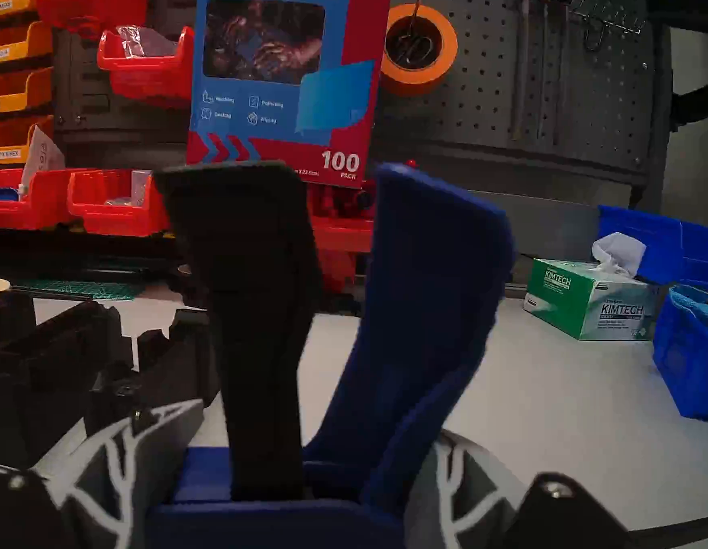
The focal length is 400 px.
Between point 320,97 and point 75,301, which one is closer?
point 320,97

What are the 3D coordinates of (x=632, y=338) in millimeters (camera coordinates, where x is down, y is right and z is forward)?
(77, 359, 497)

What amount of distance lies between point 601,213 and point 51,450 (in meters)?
0.704

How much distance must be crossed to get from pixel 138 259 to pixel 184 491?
0.663 metres

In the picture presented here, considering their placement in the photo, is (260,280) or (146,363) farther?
(146,363)

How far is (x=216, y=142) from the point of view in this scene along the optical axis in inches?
14.85

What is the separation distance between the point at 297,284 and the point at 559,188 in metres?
0.667

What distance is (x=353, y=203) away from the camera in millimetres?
416

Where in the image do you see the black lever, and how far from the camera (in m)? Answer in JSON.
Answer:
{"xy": [252, 304], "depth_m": 0.078}

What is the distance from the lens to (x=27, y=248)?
62.1 cm

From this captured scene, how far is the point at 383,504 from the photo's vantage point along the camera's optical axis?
0.310 ft

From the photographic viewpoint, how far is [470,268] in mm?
87

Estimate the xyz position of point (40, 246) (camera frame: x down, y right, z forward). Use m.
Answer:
(-0.062, -0.573, 0.622)

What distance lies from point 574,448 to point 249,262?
27.6cm

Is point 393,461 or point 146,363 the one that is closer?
point 393,461

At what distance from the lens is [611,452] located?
10.05 inches

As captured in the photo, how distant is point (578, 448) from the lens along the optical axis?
0.847ft

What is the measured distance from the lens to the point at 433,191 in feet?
0.271
